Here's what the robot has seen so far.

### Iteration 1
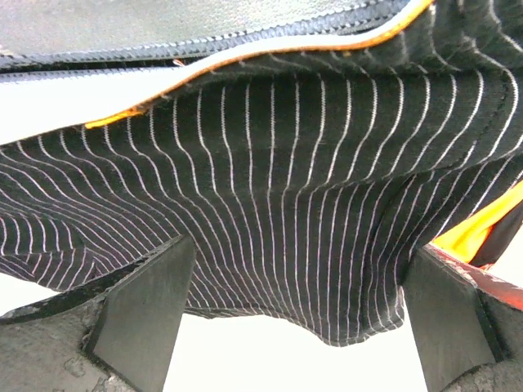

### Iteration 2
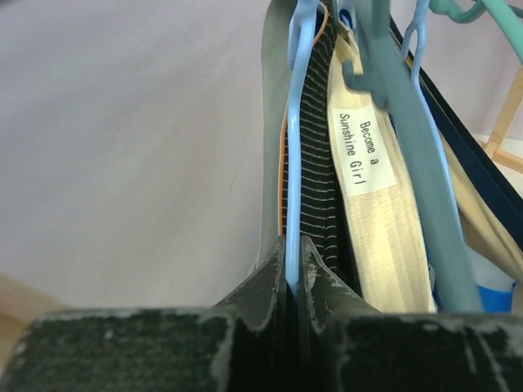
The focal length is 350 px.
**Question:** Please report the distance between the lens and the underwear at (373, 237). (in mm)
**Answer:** 141 millimetres.

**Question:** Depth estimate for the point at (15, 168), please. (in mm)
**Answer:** 282 millimetres.

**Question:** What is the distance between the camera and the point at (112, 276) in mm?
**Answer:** 389 millimetres.

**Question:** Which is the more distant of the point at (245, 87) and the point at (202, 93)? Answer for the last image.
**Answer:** The point at (245, 87).

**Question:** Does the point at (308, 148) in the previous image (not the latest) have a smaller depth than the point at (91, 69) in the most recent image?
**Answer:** Yes.

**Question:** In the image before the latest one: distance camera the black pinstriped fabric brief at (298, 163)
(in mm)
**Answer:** 111 millimetres.

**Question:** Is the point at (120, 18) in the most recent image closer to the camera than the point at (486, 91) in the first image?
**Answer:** No.

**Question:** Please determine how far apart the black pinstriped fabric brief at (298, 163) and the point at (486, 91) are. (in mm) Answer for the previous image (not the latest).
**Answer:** 56 millimetres.

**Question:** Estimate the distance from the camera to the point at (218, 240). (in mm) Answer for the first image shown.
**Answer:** 153 millimetres.

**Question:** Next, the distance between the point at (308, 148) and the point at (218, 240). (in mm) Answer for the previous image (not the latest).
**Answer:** 66 millimetres.

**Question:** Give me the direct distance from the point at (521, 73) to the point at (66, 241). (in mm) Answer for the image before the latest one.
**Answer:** 195 millimetres.

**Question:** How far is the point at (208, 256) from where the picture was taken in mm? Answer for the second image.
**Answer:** 559 millimetres.

